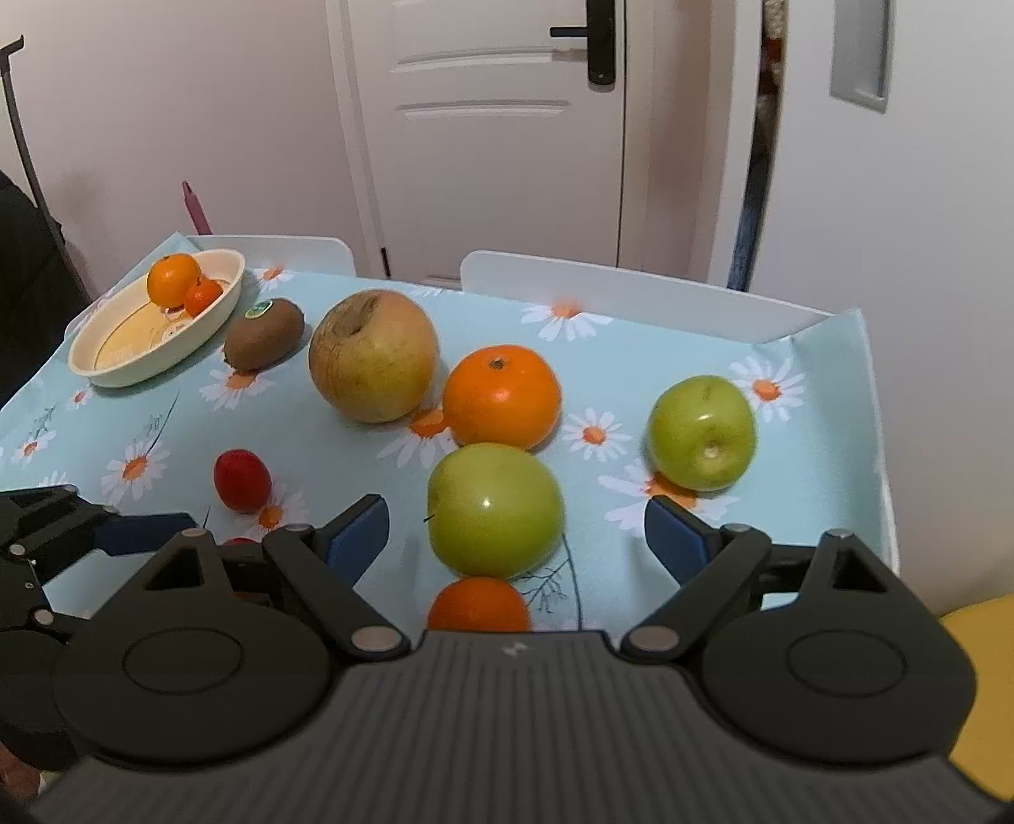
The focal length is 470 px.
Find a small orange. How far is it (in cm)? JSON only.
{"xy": [501, 396], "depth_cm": 21.6}
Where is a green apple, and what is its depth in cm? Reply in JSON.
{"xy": [494, 504], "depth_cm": 16.3}
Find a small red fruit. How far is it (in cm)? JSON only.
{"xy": [241, 473], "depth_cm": 19.9}
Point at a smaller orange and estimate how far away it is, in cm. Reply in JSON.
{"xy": [174, 273], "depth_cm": 35.1}
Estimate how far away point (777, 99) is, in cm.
24.5
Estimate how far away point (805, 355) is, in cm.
25.4
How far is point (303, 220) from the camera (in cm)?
118.5
